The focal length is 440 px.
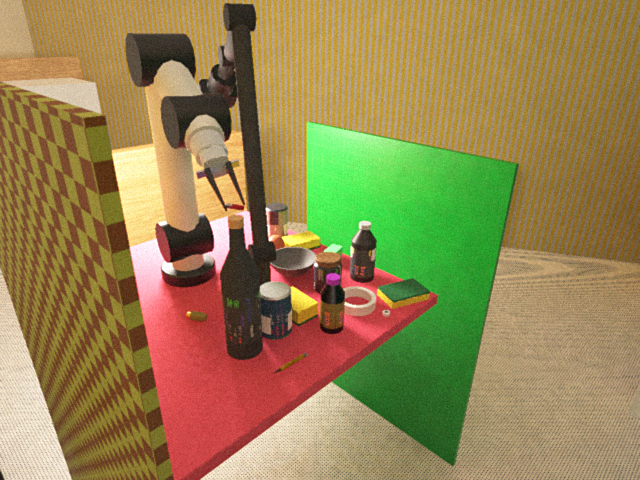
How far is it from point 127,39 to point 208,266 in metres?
0.570

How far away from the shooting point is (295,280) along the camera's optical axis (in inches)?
47.26

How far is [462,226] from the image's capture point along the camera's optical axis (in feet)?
4.623

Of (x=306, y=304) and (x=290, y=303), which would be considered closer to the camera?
(x=290, y=303)

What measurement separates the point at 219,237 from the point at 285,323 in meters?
0.578

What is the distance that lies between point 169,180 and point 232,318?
0.405 m

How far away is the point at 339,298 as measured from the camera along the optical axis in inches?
37.57

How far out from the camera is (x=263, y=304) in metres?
0.931

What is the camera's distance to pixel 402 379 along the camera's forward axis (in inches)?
71.41

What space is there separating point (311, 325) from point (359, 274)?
0.233 m

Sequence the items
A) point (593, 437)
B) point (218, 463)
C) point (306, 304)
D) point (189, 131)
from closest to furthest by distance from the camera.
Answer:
point (218, 463) < point (189, 131) < point (306, 304) < point (593, 437)

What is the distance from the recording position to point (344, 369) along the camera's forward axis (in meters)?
0.916

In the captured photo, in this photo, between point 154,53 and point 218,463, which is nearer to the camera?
point 218,463

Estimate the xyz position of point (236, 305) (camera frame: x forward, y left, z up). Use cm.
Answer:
(85.2, 16.1, -12.6)

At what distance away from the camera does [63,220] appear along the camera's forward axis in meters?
0.562

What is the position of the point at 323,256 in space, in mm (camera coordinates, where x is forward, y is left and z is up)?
(1119, -9, -42)

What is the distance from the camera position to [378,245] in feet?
5.531

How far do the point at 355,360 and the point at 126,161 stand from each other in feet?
5.174

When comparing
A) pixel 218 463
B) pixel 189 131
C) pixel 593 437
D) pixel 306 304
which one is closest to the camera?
pixel 218 463

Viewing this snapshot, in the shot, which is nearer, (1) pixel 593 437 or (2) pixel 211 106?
(2) pixel 211 106

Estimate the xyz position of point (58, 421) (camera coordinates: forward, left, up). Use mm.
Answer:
(1253, 741, -515)

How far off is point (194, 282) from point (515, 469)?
4.879 ft

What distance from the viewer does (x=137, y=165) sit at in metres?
2.068
